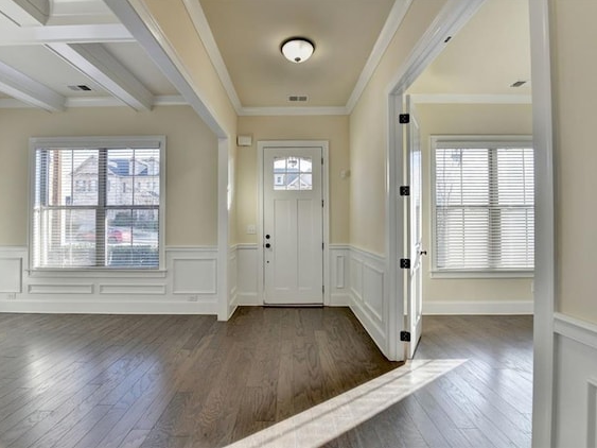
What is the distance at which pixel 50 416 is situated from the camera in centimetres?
199

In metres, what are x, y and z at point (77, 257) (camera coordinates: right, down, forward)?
(-3.03, 0.46, 4.30)

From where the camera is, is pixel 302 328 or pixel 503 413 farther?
pixel 302 328

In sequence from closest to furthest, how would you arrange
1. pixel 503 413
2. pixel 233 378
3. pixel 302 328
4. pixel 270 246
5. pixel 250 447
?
pixel 250 447, pixel 503 413, pixel 233 378, pixel 302 328, pixel 270 246

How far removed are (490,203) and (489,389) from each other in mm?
2603

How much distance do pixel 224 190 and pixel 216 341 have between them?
1.79m

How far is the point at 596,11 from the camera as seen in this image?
37.9 inches

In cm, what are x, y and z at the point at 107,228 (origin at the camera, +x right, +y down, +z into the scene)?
(-263, 6, 431)

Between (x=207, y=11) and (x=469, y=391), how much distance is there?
11.6 ft

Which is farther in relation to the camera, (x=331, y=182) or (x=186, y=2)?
(x=331, y=182)

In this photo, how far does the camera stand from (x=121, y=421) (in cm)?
193

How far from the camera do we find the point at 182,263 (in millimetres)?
4335

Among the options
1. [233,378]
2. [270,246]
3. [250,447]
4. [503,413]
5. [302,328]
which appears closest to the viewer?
[250,447]

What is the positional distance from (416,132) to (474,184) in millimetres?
1710

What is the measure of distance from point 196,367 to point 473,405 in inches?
82.7

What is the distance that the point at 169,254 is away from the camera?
14.2 ft

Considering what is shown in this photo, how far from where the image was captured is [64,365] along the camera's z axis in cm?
270

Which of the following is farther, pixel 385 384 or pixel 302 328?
pixel 302 328

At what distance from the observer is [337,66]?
136 inches

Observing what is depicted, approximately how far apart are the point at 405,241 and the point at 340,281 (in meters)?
2.00

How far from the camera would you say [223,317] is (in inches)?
156

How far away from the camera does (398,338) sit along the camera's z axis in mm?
2778

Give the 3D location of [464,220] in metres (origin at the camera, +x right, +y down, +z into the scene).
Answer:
(2.19, -0.05, 4.17)
